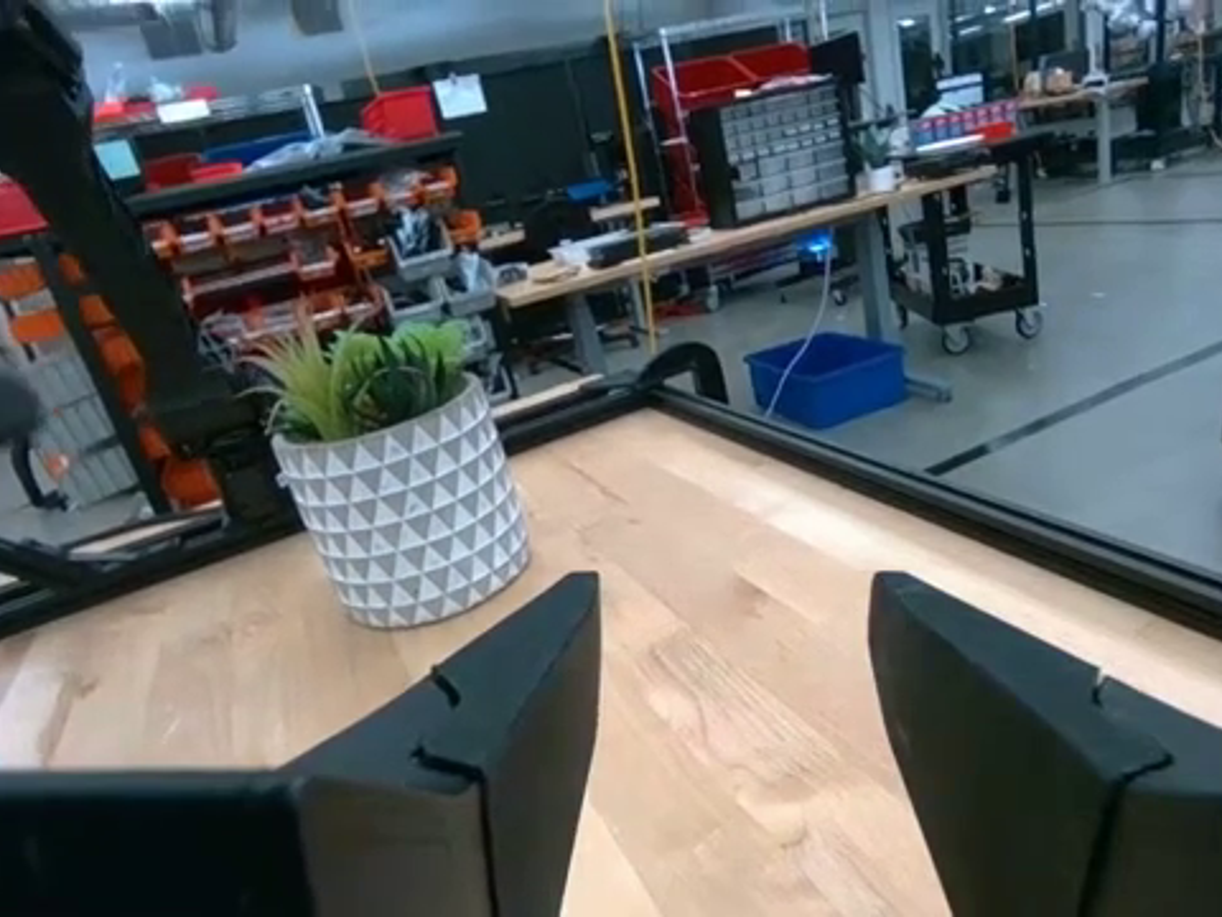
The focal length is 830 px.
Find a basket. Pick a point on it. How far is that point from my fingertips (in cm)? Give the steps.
Where the fingertips would meet: pixel (733, 600), depth ≈ 10.9 cm
Basket: pixel (843, 383), depth ≈ 278.6 cm
Forward = object depth - fingertip depth = 278.6 - 10.9 = 267.7 cm
Right of the fingertips ≈ 63.5 cm
Down from the fingertips ≈ -27.9 cm
Distance = √(forward² + right² + down²) = √(267.7² + 63.5² + (-27.9)²) = 276.5 cm
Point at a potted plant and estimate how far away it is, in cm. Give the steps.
Pixel: (385, 444)
Edges: (349, 332), (444, 617)
Size in pixels = √((444 - 349)² + (617 - 332)²) = 300 px
Physical size ≈ 17.9 cm
Depth = focal length · physical size / size in pixels = 830 · 17.9 / 300 = 49.5 cm
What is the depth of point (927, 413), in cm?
271.4
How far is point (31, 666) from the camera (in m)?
0.564
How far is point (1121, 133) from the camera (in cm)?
480.5
